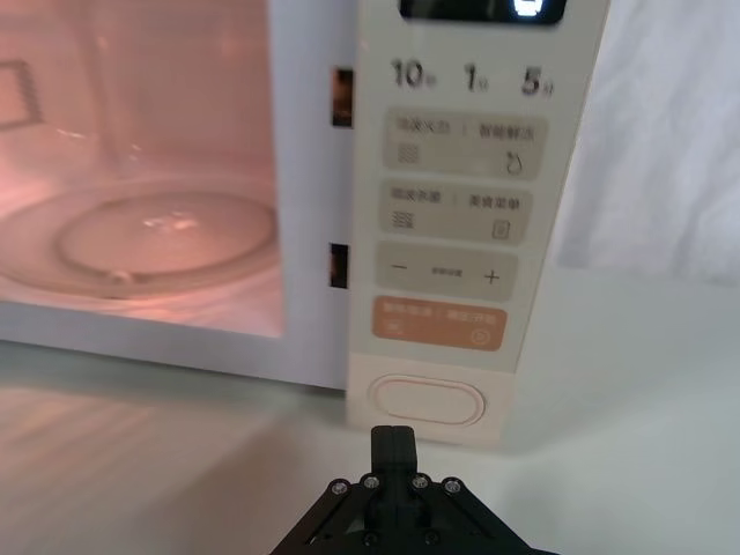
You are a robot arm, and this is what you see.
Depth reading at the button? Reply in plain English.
The button lies at roughly 9.0 in from the camera.
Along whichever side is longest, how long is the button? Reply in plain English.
End to end, the button spans about 2.2 in.
